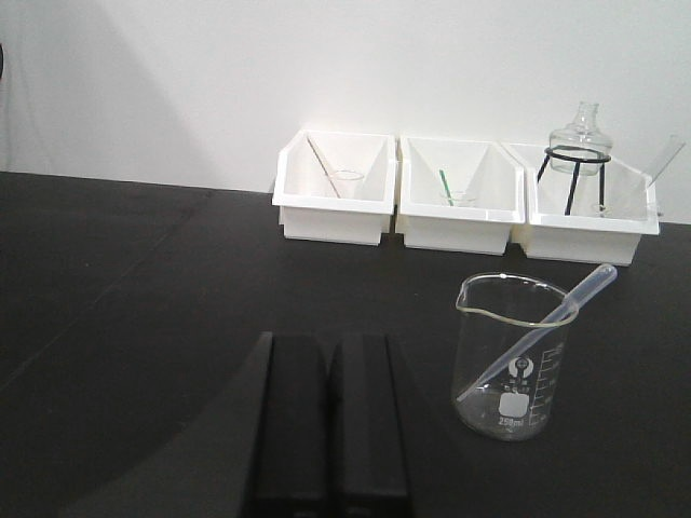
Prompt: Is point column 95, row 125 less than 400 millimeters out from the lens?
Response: nope

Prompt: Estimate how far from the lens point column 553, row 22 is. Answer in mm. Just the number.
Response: 786

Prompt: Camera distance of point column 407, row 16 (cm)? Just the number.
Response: 79.7

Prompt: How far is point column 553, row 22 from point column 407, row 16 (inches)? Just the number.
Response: 8.3

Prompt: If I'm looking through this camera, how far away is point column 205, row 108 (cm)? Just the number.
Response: 86.2

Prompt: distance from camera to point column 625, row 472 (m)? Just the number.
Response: 0.345

